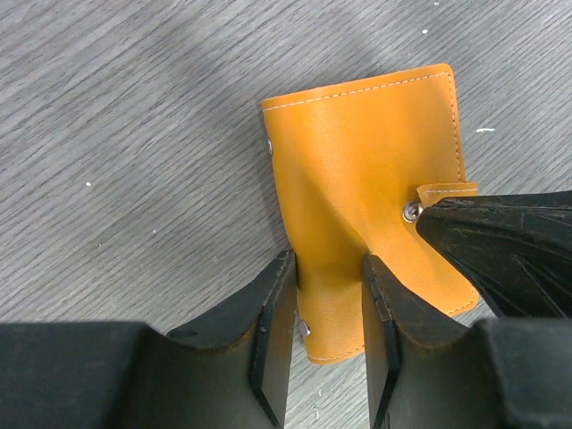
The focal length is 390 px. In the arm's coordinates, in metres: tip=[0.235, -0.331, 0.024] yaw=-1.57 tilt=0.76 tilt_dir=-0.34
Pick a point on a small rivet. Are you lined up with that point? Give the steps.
Small rivet: at (413, 207)
Where the gripper would land if lowered vertically: (325, 262)
Offset right in the image ≈ 0.033 m
Offset up in the image ≈ 0.021 m
Image right, in the arm's axes = (cos(yaw), sin(yaw)) = (cos(-1.57), sin(-1.57)) = (0.001, -1.000)
Image up, in the arm's axes = (-sin(yaw), cos(yaw)) = (1.000, 0.001)
Move = offset right * image right + offset up * image up = 0.033 * (0.001, -1.000) + 0.021 * (1.000, 0.001) = (0.021, -0.033) m
Goal = tip + move = (0.235, -0.331) + (0.021, -0.033) = (0.256, -0.364) m
Distance to move = sqrt(0.021^2 + (-0.033)^2) = 0.039 m
Lined up (within 0.02 m)? 0.039 >= 0.02, so no
